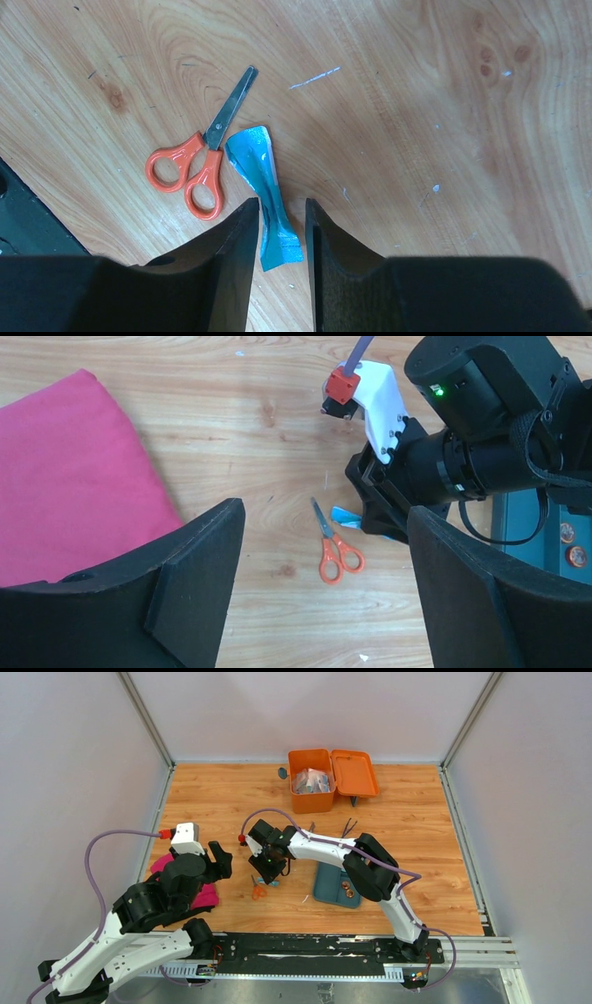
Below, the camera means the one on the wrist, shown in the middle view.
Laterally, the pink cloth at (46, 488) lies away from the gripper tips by 0.23 m left.
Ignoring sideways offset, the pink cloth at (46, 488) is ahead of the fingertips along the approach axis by 0.09 m.
